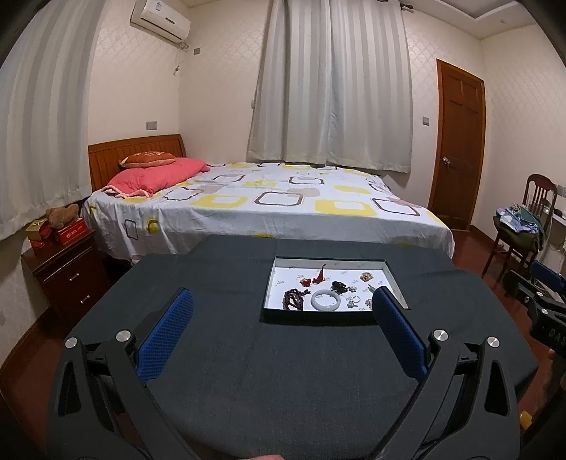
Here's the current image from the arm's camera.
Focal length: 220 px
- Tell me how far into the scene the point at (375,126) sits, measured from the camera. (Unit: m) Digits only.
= 1.80
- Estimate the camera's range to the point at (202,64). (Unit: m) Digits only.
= 1.78
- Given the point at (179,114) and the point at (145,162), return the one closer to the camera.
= point at (145,162)
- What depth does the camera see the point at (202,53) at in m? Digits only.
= 1.72
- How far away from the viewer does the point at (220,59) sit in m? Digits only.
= 1.76
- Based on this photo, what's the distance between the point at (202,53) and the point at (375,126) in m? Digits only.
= 2.04
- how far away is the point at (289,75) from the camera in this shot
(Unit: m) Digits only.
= 1.70
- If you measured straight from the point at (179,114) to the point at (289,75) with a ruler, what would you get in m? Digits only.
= 1.30
